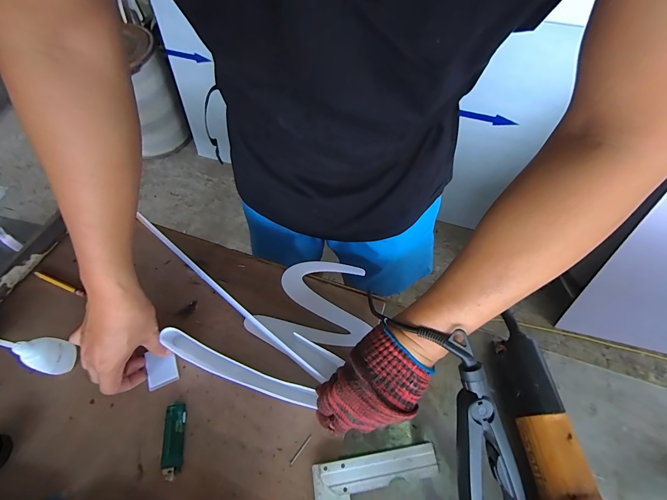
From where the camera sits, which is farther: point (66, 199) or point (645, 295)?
point (645, 295)

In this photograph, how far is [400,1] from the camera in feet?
0.622

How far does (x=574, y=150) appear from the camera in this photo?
0.239 m

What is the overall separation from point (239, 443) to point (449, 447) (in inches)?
10.42

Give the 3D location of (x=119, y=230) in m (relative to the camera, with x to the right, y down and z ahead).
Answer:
(-0.231, -0.021, 0.345)

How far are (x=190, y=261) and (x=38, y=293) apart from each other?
24.4cm

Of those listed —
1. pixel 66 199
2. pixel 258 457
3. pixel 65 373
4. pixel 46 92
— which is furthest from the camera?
pixel 65 373

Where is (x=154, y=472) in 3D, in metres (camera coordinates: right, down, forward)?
(-0.217, 0.269, 0.386)

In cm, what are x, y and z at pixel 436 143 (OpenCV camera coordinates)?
(13.4, -13.8, 42.1)

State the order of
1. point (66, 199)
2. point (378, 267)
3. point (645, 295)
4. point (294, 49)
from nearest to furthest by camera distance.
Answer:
1. point (294, 49)
2. point (66, 199)
3. point (378, 267)
4. point (645, 295)

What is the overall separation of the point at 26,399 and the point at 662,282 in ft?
6.923

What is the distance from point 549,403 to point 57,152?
1.914 feet

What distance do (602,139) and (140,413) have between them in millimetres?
558

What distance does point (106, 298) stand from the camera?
34.4 centimetres

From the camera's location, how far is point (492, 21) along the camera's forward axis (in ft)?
0.645

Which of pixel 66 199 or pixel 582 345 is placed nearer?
pixel 66 199

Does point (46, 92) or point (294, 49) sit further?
point (46, 92)

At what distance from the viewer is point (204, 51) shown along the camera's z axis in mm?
1272

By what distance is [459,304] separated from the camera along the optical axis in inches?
11.76

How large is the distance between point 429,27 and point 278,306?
38.0 cm

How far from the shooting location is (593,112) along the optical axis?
0.224 meters

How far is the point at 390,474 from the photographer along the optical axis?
378 mm

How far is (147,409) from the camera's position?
1.374 ft
